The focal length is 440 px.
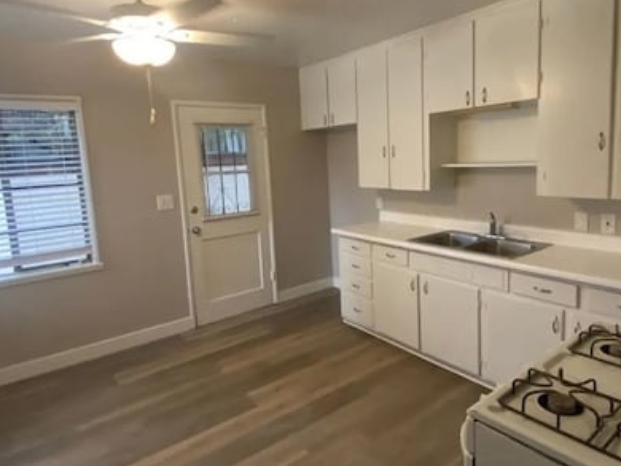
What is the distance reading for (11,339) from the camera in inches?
137

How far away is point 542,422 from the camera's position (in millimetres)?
1068

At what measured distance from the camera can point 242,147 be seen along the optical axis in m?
4.44

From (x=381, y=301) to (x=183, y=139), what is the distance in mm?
2253

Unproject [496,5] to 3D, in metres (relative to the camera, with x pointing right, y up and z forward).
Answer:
(1.19, 1.46, 2.69)

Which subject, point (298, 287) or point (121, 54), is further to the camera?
point (298, 287)

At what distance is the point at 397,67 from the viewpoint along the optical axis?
3438 mm

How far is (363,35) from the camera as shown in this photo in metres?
3.38

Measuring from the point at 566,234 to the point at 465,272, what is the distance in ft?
2.37

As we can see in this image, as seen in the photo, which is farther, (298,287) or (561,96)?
(298,287)

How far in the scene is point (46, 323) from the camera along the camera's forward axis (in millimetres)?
3598

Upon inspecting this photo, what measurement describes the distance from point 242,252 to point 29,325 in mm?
1826

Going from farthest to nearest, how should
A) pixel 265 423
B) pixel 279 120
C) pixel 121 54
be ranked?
pixel 279 120, pixel 265 423, pixel 121 54

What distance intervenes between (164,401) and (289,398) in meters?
0.83

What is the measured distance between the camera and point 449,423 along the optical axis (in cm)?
260

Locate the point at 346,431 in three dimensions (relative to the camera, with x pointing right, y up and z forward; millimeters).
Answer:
(217, -1138, 2616)

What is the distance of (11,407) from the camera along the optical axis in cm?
316

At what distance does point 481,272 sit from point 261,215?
2.45m

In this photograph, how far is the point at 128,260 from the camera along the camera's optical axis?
389 centimetres

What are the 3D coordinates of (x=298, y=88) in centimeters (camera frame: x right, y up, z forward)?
(-11, 153, 460)

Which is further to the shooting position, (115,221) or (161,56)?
(115,221)

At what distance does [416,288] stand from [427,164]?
0.95m

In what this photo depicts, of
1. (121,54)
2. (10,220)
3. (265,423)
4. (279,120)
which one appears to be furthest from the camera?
(279,120)
